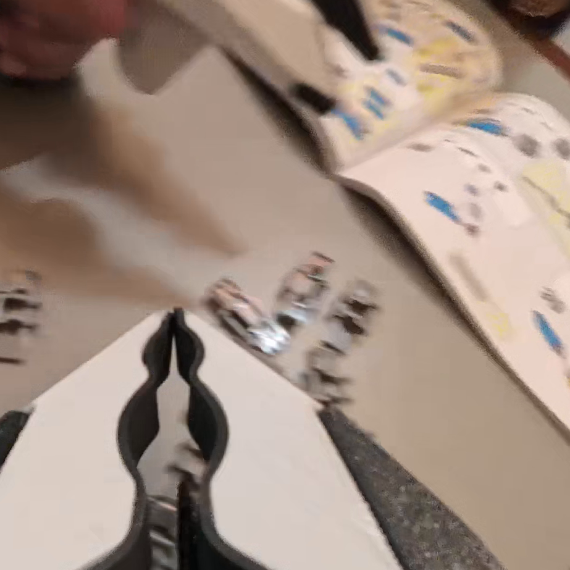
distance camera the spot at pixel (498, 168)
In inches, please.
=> 11.3 in
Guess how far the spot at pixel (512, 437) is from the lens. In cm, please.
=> 22.8 cm
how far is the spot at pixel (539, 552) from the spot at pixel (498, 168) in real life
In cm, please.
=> 17.8 cm
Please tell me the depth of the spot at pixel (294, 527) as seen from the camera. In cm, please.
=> 7.0 cm
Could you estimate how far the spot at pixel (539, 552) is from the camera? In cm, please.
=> 20.5 cm
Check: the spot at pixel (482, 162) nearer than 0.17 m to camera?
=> nope
